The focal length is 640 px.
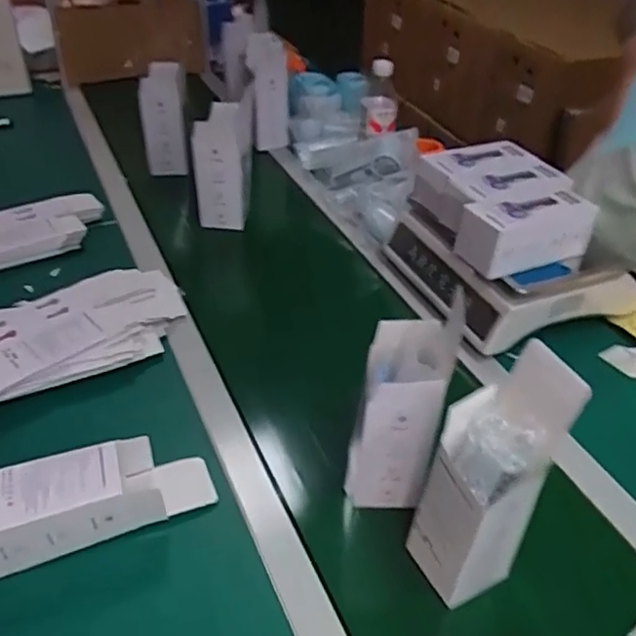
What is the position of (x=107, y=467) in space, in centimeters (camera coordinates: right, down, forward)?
(-20.5, 14.6, 61.9)

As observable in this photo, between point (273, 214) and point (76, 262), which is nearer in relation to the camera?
point (76, 262)

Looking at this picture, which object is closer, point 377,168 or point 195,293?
point 377,168

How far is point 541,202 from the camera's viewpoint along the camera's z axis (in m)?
0.808

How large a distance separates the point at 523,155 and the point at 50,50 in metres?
1.229

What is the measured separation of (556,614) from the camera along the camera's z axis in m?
0.663

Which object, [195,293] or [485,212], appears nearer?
[485,212]

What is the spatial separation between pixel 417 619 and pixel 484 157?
2.046 ft

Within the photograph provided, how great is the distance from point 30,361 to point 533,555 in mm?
617

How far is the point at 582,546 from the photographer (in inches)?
25.85

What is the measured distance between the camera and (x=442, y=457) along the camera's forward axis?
0.543 m

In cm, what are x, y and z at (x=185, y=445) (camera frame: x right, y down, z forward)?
(-16.5, 15.9, 79.5)

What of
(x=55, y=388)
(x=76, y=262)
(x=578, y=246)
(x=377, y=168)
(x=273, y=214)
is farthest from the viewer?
(x=273, y=214)

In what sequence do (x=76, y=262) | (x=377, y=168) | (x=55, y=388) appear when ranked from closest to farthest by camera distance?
(x=55, y=388), (x=76, y=262), (x=377, y=168)

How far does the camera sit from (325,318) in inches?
46.95

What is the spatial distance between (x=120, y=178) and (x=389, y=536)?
86.6 centimetres

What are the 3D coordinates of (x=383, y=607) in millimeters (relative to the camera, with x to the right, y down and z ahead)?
(78, 343, 755)

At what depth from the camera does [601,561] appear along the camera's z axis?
2.099ft

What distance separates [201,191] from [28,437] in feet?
1.561

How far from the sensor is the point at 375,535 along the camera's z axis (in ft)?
2.478

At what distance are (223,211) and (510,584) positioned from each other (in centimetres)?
69.8

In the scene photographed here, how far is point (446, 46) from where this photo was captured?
2.014m

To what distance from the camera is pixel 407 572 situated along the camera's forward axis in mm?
747
